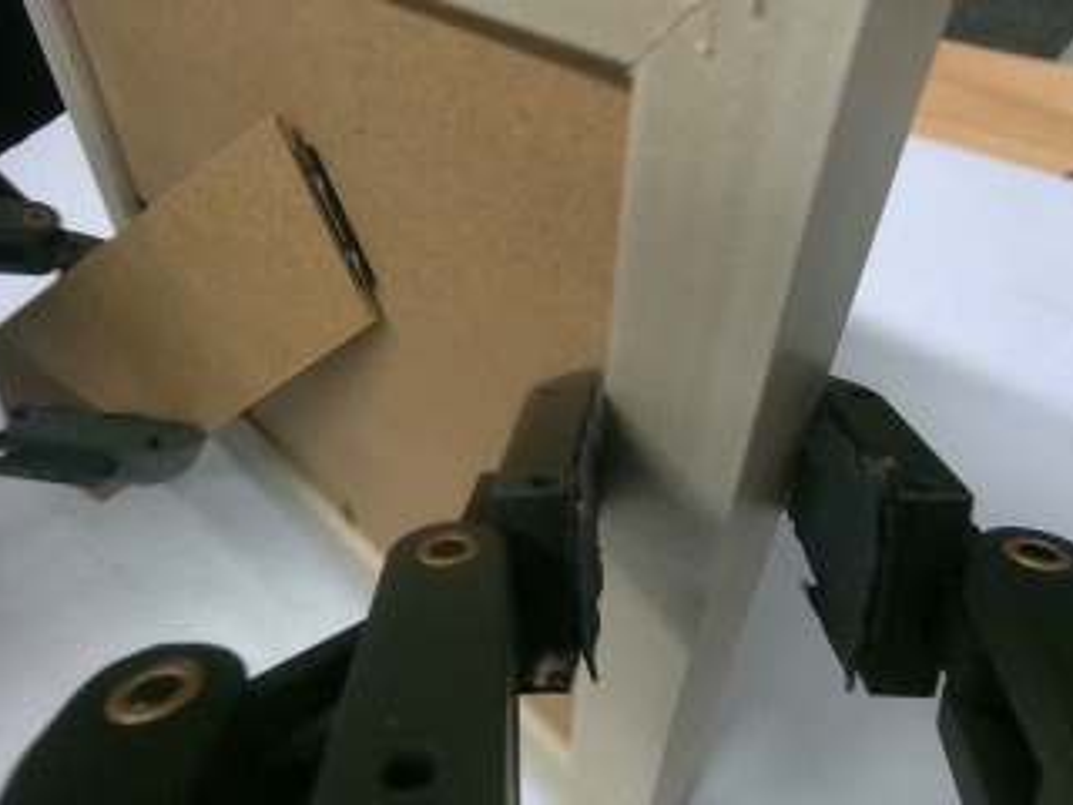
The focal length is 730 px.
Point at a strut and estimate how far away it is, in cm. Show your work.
Pixel: (202, 303)
Endpoints: (124, 230), (242, 409)
Size in the image = √((242 - 124)² + (409 - 230)²) = 214 px
True size ≈ 5.1 cm
Depth = focal length × true size / size in the image = 730 × 5.1 / 214 = 17.4 cm
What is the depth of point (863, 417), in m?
0.09
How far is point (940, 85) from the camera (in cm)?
35.0
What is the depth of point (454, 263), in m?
0.14
